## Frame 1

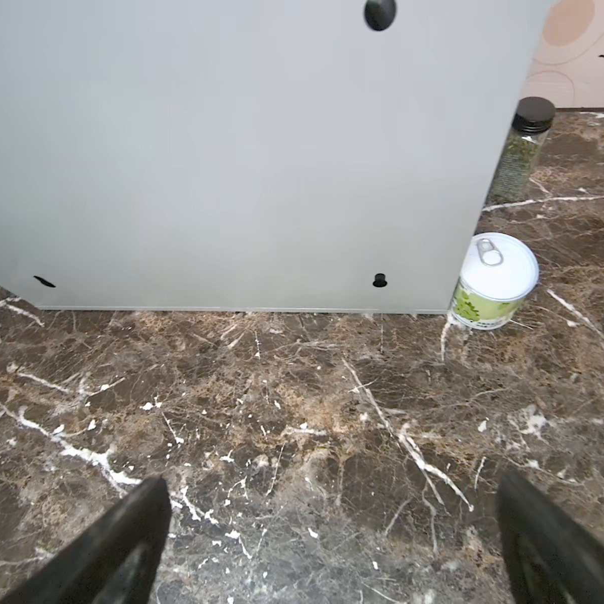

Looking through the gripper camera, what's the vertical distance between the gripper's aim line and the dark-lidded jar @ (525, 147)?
6 centimetres up in the wrist view.

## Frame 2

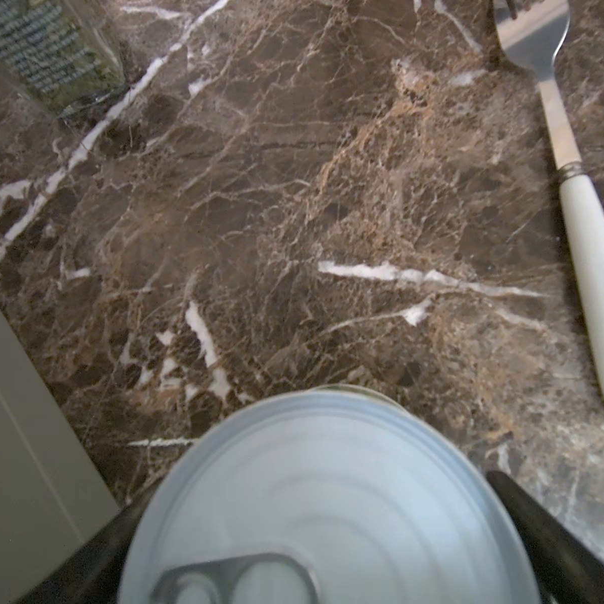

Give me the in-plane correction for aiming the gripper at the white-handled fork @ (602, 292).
It needs 9 centimetres to the right and 4 centimetres up.

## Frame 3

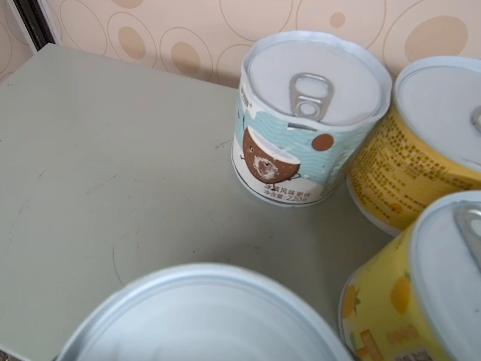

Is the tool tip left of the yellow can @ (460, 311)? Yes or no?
yes

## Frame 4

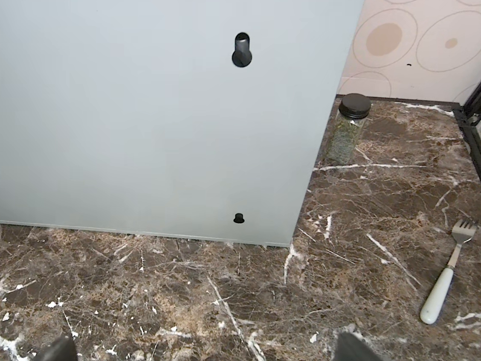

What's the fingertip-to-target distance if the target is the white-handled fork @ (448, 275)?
The fingertips are 42 centimetres from the white-handled fork @ (448, 275).

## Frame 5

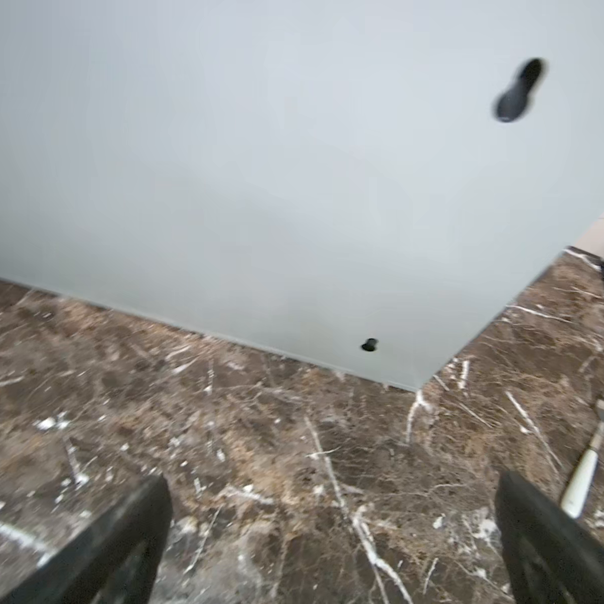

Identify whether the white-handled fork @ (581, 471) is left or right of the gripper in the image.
Right!

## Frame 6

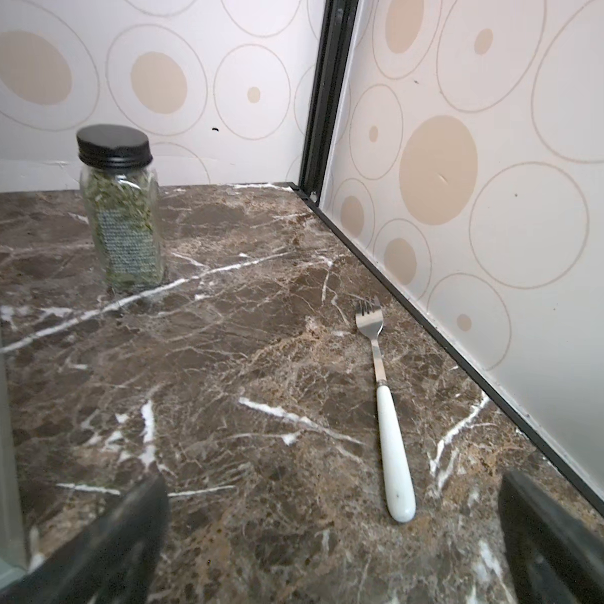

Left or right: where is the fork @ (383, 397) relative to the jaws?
Right!

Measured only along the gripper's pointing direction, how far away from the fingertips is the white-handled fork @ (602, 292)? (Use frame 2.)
Approx. 4 centimetres.

